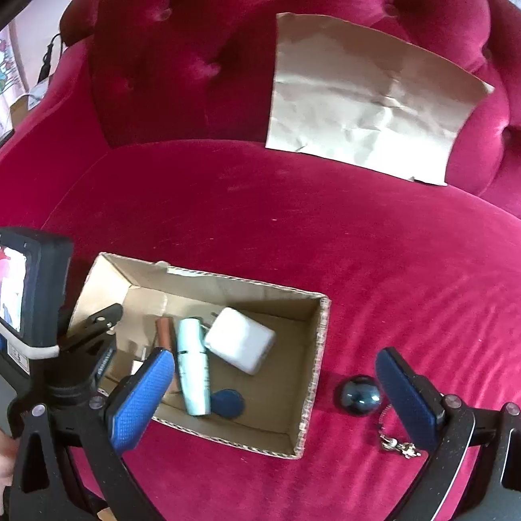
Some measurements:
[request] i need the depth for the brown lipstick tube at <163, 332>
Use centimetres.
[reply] Around 21.4 centimetres.
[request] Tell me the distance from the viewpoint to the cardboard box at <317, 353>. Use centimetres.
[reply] Around 15.9 centimetres.
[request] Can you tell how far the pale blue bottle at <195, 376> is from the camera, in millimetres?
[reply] Around 191 millimetres.
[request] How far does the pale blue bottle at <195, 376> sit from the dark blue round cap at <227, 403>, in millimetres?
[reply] Around 37 millimetres.
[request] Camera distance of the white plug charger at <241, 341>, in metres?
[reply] Around 0.199 metres.
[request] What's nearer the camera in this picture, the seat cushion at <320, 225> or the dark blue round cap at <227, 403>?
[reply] The dark blue round cap.
